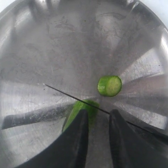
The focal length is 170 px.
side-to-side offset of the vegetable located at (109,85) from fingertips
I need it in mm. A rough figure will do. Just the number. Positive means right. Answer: +12
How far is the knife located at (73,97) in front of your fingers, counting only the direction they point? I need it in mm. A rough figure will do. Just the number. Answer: 52
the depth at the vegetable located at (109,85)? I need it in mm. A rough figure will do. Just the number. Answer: 177
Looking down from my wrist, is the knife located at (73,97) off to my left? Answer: yep
